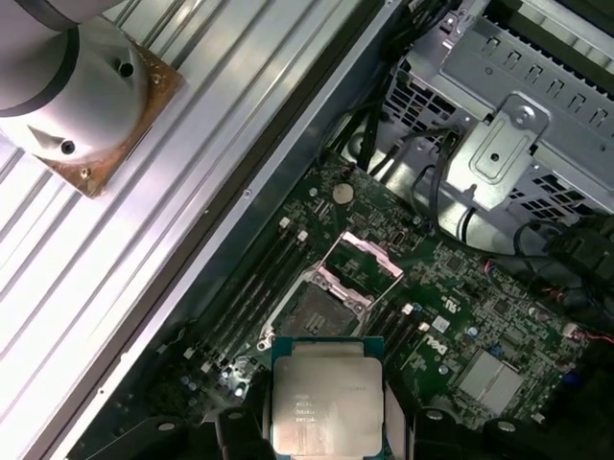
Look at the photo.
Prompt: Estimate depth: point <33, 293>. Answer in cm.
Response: 39.1

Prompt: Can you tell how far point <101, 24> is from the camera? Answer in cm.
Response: 35.3

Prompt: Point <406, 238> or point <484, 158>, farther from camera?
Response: point <406, 238>

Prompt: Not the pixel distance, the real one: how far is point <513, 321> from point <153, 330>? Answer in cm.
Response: 31.1

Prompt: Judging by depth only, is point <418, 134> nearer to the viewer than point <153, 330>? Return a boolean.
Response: false

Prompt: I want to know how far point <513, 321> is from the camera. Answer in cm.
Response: 35.0

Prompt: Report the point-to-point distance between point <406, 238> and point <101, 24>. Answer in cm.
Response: 34.9

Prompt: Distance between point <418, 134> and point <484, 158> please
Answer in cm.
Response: 9.5

